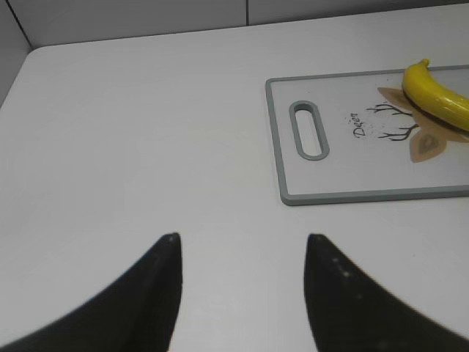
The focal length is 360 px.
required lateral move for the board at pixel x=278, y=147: right
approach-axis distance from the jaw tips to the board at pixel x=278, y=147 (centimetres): 33
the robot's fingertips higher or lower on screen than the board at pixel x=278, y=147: lower
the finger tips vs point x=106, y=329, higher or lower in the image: higher
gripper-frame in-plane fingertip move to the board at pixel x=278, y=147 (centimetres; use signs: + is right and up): [5, -6]
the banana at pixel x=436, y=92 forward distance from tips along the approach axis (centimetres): 36
